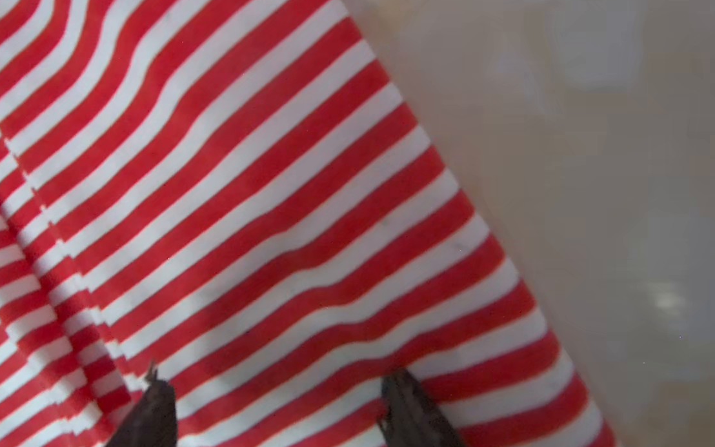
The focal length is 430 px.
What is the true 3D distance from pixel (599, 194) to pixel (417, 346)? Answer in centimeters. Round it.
My estimate is 4 cm.

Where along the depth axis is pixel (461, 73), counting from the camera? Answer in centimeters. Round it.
Maybe 8 cm.

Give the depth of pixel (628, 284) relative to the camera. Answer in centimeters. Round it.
Roughly 9 cm from the viewpoint.

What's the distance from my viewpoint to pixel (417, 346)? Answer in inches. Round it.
Around 4 in.

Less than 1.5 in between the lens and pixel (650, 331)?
No

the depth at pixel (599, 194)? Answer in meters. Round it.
The camera is 0.09 m from pixel (599, 194).

